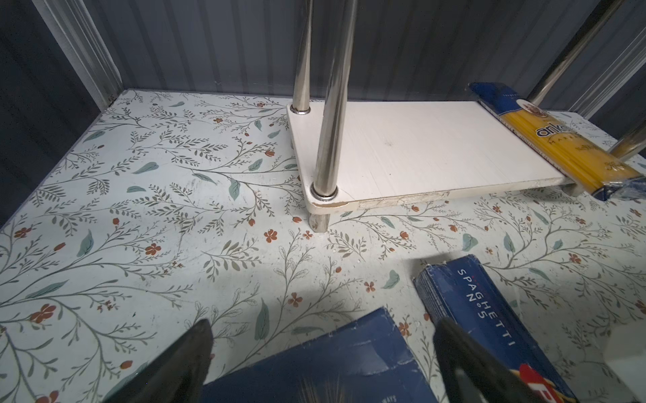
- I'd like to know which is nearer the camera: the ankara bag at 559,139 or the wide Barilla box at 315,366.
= wide Barilla box
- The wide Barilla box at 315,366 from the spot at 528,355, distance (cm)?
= 17.4
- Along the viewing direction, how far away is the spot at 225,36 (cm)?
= 44.1
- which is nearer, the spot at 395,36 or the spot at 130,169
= spot at 130,169
